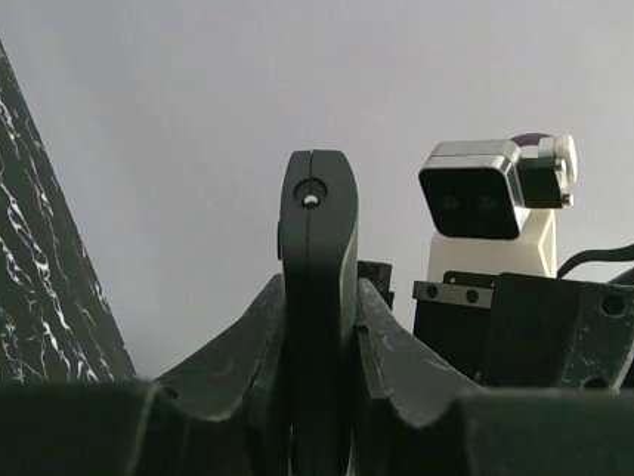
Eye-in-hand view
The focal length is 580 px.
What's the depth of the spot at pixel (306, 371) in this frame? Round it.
0.10 m from the camera.
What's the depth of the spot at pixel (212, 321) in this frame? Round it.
0.79 m from the camera.
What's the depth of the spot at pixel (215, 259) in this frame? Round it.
0.77 m from the camera.
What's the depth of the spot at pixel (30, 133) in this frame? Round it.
0.64 m from the camera.
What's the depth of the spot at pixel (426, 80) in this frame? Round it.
0.74 m from the camera.
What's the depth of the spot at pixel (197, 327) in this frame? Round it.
0.79 m from the camera.
